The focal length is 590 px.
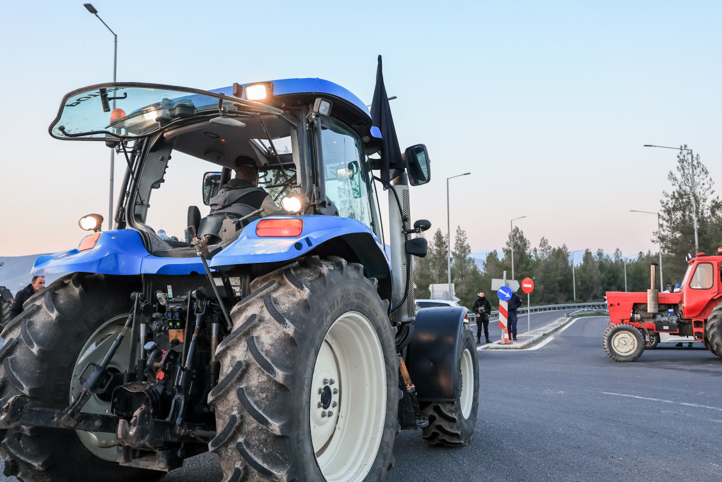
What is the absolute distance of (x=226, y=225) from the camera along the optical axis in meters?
3.73

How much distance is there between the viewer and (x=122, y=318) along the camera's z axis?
12.5 ft

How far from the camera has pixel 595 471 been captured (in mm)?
4535

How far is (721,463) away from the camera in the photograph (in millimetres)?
4839

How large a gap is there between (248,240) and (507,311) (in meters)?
19.1

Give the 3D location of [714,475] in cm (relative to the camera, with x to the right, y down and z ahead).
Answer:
(272, 180, 446)

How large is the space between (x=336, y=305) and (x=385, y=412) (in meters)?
0.92

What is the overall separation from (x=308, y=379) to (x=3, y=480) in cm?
284

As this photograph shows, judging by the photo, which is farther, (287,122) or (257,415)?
(287,122)

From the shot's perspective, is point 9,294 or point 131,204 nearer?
point 131,204

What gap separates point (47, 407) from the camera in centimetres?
330

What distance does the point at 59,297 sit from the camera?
3485 mm

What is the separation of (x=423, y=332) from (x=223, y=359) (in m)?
2.63

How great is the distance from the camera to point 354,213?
4.35 meters

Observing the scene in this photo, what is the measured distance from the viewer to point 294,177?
4128 millimetres

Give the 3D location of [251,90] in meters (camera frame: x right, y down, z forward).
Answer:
(-0.64, -0.88, 3.44)

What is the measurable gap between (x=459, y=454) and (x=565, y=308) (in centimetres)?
7512

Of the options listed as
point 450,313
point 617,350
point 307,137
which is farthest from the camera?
point 617,350

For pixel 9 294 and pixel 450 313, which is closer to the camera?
pixel 450 313

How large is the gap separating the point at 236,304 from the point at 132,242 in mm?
1082

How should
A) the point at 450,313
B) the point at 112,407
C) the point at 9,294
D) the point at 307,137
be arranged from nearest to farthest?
the point at 112,407, the point at 307,137, the point at 450,313, the point at 9,294

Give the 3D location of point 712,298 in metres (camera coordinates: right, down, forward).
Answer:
(9.14, 1.49, 15.13)

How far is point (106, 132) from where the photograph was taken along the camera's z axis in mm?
3896
